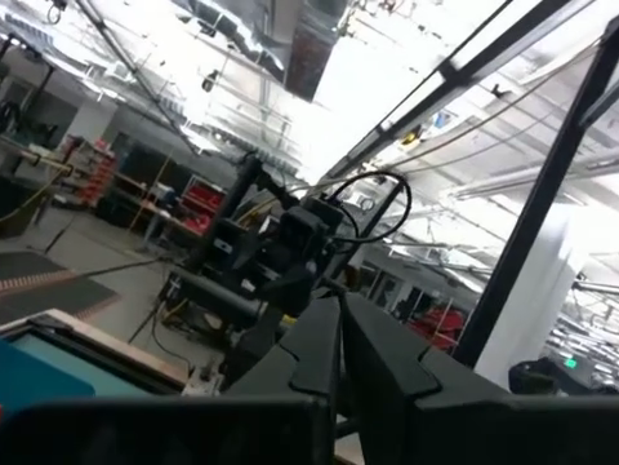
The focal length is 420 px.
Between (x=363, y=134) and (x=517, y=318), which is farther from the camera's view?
(x=363, y=134)

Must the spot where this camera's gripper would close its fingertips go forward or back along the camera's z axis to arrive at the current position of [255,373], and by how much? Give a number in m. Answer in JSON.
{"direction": "back", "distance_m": 0.045}

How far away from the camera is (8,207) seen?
309.5 centimetres

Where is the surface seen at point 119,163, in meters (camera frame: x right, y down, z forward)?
(-1.981, -0.717, 4.309)

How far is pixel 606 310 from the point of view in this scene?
3998 mm

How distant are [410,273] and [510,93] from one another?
2.12m

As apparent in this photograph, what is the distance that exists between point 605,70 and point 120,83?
4502 millimetres

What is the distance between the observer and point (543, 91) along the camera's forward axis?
2672mm

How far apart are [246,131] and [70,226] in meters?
2.01

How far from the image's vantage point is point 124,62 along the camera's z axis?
164.62 inches

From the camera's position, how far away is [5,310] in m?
2.02

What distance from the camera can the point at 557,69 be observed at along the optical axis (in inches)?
95.59

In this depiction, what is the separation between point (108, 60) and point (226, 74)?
1.20 m

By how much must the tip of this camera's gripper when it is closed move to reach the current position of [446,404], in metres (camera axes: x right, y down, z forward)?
(0.009, 0.002, -0.057)

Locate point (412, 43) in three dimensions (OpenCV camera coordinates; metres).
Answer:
(0.685, -1.266, 2.808)

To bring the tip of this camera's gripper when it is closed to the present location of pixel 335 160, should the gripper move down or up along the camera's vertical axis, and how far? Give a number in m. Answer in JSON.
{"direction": "up", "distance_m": 0.803}

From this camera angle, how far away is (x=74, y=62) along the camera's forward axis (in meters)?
4.12

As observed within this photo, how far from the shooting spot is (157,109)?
439.6cm

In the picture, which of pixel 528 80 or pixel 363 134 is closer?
pixel 528 80

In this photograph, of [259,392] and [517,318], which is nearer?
[259,392]

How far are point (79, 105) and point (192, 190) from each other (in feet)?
4.66

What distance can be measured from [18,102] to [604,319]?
234.56 inches

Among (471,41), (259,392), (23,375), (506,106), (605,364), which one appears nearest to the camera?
(259,392)

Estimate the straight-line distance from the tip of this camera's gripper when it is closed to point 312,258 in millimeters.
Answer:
363

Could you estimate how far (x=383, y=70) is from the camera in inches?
124.78

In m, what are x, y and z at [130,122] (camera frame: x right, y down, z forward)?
(-1.887, -1.163, 4.375)

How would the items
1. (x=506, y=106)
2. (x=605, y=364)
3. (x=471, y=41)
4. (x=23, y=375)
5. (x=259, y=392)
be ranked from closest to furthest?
1. (x=259, y=392)
2. (x=23, y=375)
3. (x=471, y=41)
4. (x=506, y=106)
5. (x=605, y=364)
